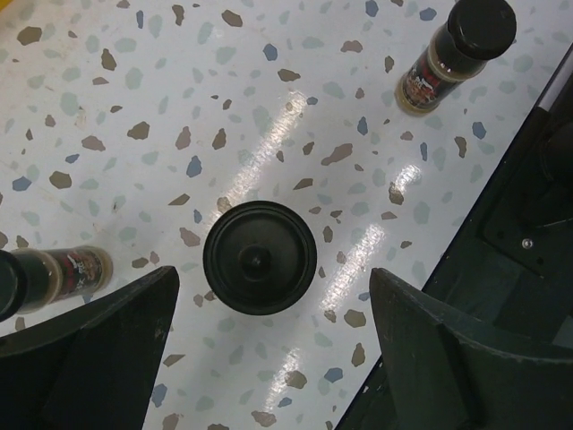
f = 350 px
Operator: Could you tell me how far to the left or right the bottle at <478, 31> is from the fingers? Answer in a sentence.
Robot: To be in line with the bottle at <478, 31>, the fingertips should slide 11.8 cm to the right.
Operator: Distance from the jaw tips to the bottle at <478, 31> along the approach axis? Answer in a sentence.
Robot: The forward distance from the fingertips along the approach axis to the bottle at <478, 31> is 13.4 cm.
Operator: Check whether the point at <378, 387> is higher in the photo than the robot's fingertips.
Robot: No.
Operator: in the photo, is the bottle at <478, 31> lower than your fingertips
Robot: No.
